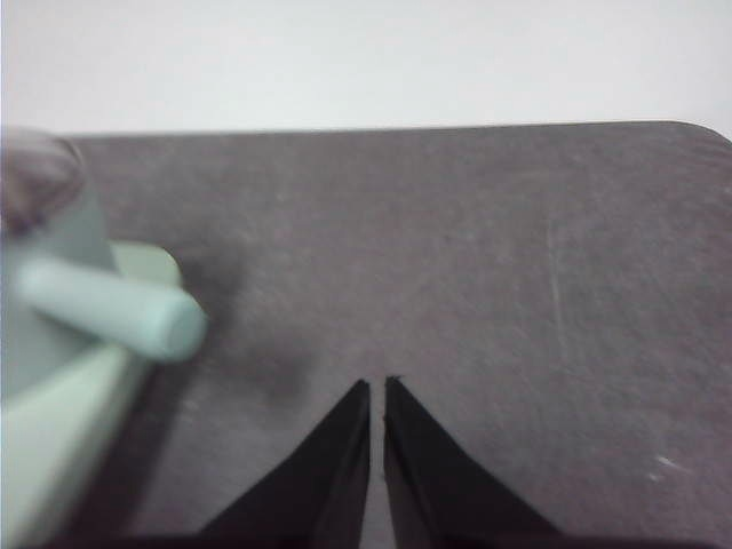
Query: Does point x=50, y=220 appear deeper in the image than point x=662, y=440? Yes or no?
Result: No.
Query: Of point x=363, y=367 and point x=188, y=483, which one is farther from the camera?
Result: Point x=363, y=367.
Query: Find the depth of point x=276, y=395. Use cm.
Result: Around 32.6 cm.
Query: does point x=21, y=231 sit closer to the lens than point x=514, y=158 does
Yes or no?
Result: Yes.
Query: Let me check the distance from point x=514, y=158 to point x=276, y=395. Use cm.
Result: Around 42.9 cm.
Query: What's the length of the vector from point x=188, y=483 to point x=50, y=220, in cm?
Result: Around 15.0 cm.
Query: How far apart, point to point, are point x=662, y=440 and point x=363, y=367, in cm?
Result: Around 18.2 cm.
